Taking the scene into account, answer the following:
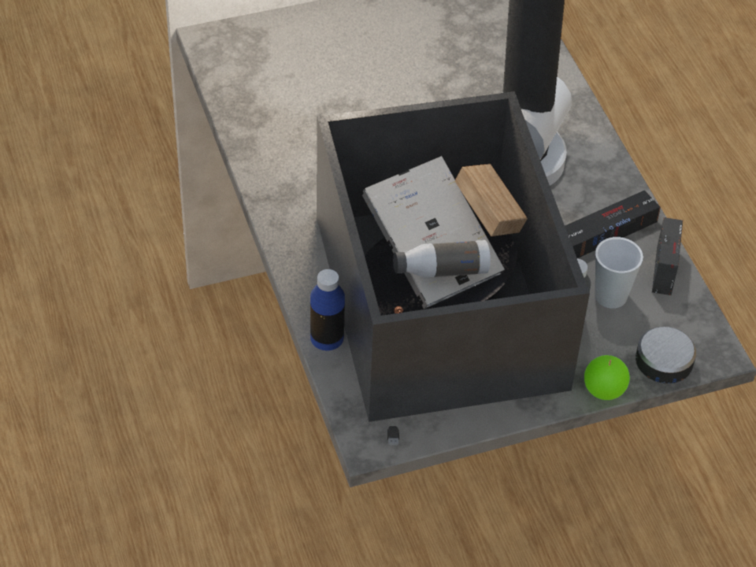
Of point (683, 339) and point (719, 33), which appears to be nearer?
point (683, 339)

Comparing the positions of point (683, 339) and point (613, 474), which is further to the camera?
point (613, 474)

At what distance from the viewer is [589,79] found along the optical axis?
4.029 m

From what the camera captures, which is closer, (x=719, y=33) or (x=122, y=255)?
(x=122, y=255)

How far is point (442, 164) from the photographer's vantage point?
8.650 ft

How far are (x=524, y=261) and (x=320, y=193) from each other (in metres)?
0.326

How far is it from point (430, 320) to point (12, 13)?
2052mm

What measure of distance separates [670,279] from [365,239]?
18.50 inches

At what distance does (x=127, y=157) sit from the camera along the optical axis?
382.6 cm

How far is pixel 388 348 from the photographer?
2425mm

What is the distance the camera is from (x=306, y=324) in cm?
265.9

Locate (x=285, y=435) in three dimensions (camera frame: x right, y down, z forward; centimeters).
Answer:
(-17.4, 28.5, 337.1)

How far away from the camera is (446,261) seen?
8.313ft

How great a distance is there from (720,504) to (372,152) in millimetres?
1069

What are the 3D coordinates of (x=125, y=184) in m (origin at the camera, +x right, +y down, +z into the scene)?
(-0.532, -0.208, 3.775)

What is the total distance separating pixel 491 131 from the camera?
2.712m

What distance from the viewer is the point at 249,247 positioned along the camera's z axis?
355.9 centimetres
